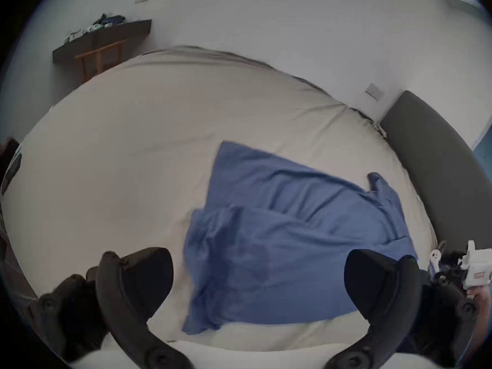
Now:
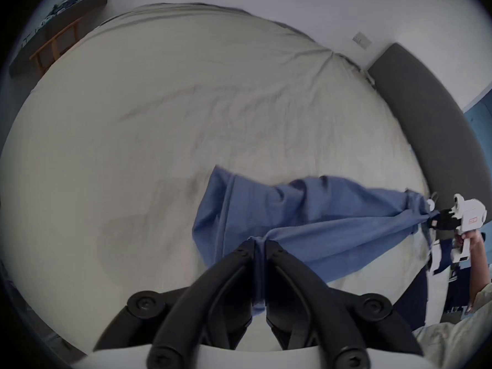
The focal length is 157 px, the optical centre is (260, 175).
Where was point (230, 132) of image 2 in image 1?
[230, 179]
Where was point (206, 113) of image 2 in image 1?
[213, 160]
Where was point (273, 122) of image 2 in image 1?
[270, 174]
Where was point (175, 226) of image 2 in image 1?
[167, 245]
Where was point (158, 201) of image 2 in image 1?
[159, 223]
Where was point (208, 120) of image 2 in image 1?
[213, 166]
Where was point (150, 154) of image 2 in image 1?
[161, 185]
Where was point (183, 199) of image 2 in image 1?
[179, 226]
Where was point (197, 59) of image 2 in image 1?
[215, 110]
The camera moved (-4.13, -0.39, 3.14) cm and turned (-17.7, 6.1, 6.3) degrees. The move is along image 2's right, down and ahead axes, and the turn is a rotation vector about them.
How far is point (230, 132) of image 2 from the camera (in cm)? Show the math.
Match in image 1: (230, 179)
Lens distortion: small
Without the rotation = (230, 179) rotated by (17.7, -6.1, -6.3) degrees = (209, 133)
Shift in x = 209 - 230 = -21 px
Pixels from centre = 209 - 260 = -51 px
Depth = (focal length × move right - pixels from centre × move ahead) / shift = (157 × (-4.13) - (-51) × 3.14) / (-21) = (-648.41 - (-160.14)) / (-21) = -488.27 / (-21) = 23.3 cm
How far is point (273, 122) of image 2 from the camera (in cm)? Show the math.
Match in image 1: (270, 174)
Lens distortion: small
Without the rotation = (270, 174) rotated by (17.7, -6.1, -6.3) degrees = (250, 124)
Shift in x = 250 - 273 = -23 px
Pixels from centre = 250 - 260 = -10 px
Depth = (focal length × move right - pixels from centre × move ahead) / shift = (157 × (-4.13) - (-10) × 3.14) / (-23) = (-648.41 - (-31.4)) / (-23) = -617.01 / (-23) = 26.8 cm
